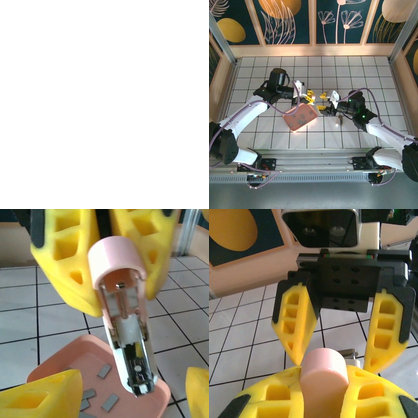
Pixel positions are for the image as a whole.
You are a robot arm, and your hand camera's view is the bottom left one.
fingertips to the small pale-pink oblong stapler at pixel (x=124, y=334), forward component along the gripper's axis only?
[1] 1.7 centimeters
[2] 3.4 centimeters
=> 2
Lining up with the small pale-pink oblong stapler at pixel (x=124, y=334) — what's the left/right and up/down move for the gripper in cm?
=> 0.5 centimeters to the left, 0.2 centimeters up
